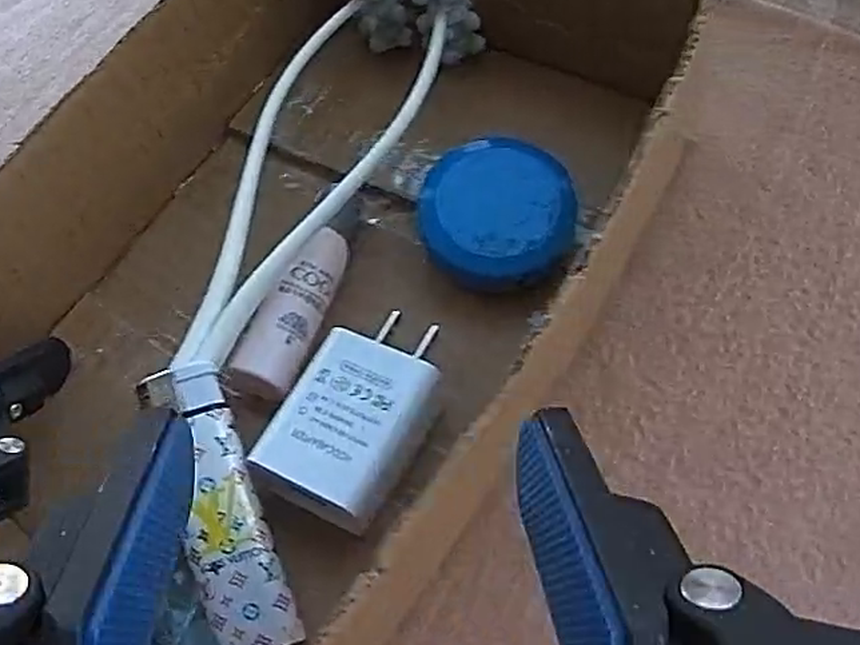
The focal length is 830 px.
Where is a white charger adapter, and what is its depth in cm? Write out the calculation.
Position in the image: (349, 423)
Edges: (298, 507), (400, 351)
Apparent size = sqrt((400 - 298)^2 + (507 - 351)^2) = 186 px
Real size ≈ 4.9 cm
Distance from the camera = focal length * real size / apparent size = 830 * 4.9 / 186 = 21.9 cm
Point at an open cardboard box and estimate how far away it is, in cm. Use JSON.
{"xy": [549, 12], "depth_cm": 28.2}
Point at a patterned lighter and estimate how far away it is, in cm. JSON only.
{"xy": [235, 556], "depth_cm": 19.7}
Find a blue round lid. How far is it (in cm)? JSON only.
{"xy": [500, 218], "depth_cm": 24.3}
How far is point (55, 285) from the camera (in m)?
0.28
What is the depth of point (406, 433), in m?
0.21
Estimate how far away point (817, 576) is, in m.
0.18
